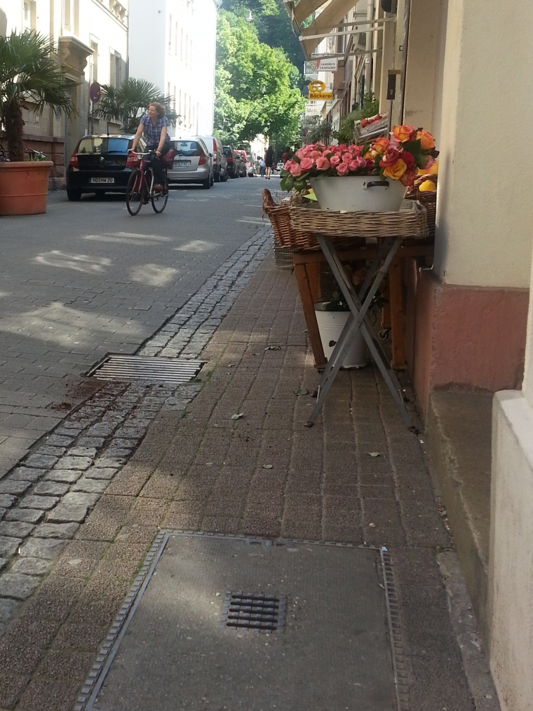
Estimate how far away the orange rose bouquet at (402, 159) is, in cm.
448.8
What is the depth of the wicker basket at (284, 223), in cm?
485.9
